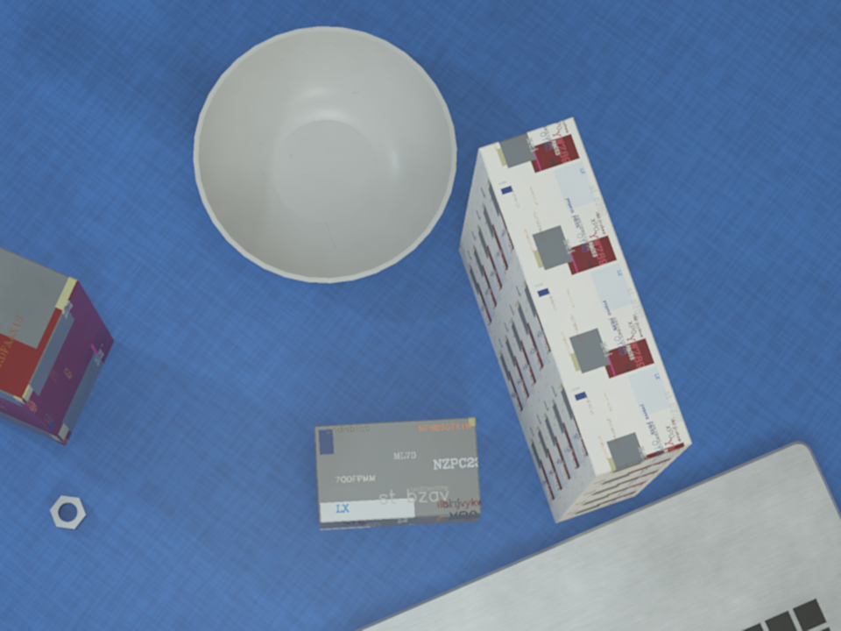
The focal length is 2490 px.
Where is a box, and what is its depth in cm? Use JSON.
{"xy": [397, 473], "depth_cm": 150.3}
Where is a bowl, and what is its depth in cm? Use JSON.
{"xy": [325, 154], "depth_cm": 158.7}
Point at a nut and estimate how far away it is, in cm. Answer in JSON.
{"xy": [60, 505], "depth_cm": 153.9}
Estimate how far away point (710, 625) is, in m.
1.534
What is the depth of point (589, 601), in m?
1.535
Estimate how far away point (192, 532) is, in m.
1.548
